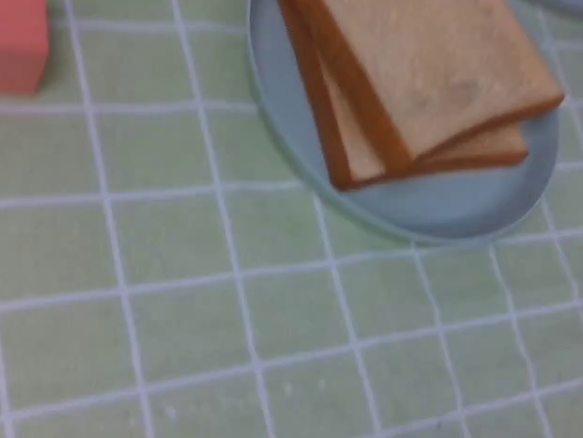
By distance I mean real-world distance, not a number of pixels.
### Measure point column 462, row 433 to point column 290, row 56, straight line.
roughly 19.8 cm

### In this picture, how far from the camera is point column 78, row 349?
roughly 32.7 cm

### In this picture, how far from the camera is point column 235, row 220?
roughly 37.5 cm

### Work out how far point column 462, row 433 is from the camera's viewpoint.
roughly 38.5 cm

